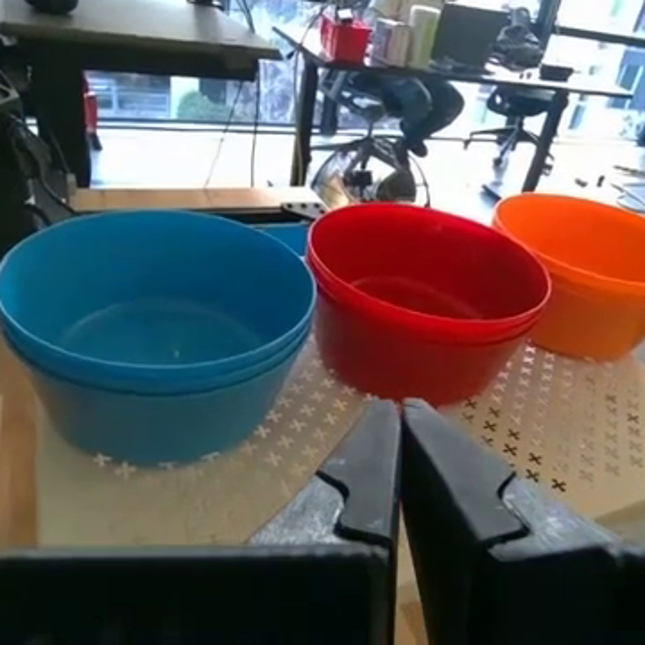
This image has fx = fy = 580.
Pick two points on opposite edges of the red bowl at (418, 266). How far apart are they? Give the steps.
Real size ≈ 11.5 cm
Opposite edges: (311, 233), (540, 309)
Size in the image = √((540 − 311)² + (309 − 233)²) = 241 px
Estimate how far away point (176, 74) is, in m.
1.008
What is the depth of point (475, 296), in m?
0.321
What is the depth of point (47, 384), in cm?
19.2
